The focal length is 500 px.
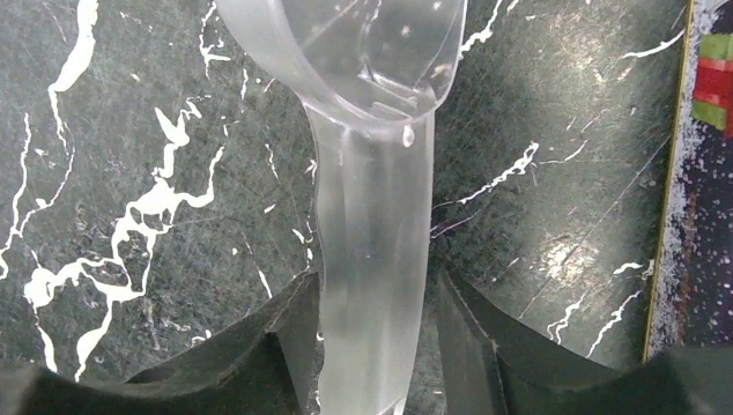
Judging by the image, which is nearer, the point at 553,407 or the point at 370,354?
the point at 553,407

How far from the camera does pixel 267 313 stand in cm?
11.0

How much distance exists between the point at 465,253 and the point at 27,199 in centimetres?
15.7

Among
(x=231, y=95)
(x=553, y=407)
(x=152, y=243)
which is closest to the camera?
(x=553, y=407)

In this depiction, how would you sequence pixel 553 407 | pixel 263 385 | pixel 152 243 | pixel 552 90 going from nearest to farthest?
pixel 553 407 → pixel 263 385 → pixel 552 90 → pixel 152 243

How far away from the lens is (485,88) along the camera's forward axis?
0.135 meters

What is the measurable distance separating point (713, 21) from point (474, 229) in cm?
7.7

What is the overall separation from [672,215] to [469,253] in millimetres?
56

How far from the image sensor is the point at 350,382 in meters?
0.154

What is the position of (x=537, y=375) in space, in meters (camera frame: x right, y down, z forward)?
(0.024, 0.024, 0.070)

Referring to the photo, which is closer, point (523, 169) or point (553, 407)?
point (553, 407)

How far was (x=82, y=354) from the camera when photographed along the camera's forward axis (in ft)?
0.680

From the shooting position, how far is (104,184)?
0.174 metres

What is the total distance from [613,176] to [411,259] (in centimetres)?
6.0

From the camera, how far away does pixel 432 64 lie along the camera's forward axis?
130mm

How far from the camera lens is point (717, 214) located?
3.97 inches

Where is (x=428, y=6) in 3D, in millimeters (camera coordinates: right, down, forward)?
(16, -50, 126)

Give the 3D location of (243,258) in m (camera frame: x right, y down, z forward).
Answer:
(-0.042, 0.017, 0.172)

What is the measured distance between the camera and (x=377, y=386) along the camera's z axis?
153 mm

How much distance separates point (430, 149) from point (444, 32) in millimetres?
31

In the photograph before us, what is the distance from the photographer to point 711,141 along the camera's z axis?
105mm

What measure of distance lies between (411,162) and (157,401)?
0.311ft
